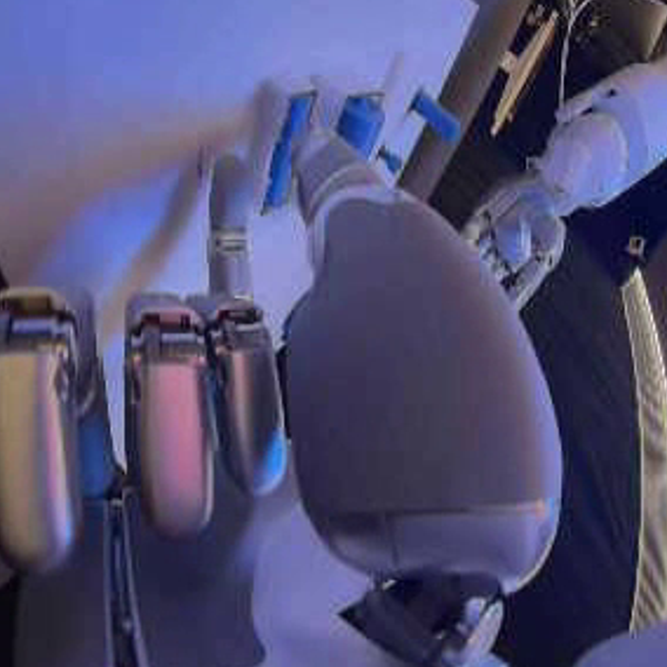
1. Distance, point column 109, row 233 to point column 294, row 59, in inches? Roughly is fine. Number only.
4
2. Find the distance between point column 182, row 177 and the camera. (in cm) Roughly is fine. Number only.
11
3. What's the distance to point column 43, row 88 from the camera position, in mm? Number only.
46
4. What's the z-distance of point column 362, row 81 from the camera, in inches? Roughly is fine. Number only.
7
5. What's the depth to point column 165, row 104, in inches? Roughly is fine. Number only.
3
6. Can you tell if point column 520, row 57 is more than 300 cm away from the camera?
no
